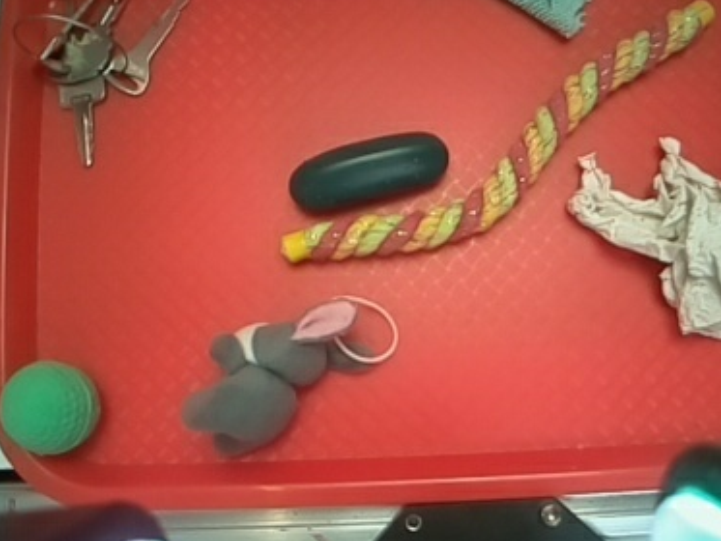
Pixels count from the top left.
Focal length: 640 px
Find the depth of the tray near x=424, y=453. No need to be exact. About 28 cm
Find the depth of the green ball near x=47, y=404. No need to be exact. About 27 cm
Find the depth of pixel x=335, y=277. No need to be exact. About 30 cm
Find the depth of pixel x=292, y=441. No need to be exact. About 29 cm
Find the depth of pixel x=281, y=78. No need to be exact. About 32 cm
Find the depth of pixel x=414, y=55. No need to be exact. About 31 cm
